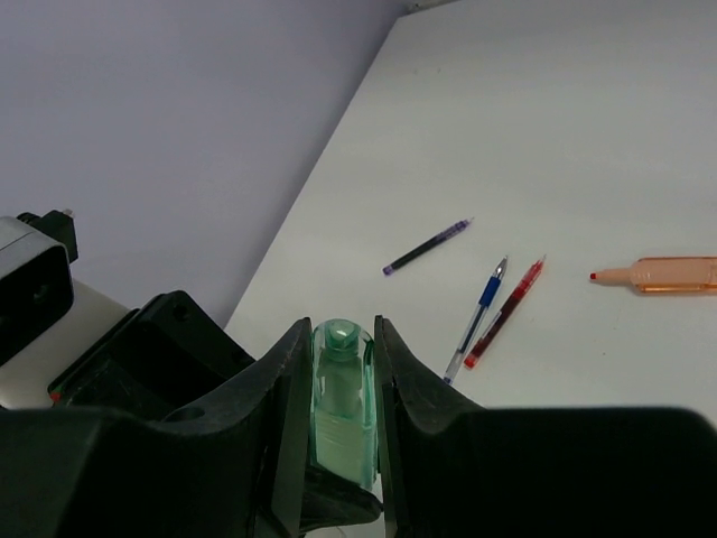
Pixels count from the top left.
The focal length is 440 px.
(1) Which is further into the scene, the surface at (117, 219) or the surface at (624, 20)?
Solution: surface at (117, 219)
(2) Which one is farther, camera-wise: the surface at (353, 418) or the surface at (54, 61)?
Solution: surface at (54, 61)
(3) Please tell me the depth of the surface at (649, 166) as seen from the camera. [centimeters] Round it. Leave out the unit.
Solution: 37
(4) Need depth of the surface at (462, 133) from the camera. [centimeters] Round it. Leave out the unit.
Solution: 54
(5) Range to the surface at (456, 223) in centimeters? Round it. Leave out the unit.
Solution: 48
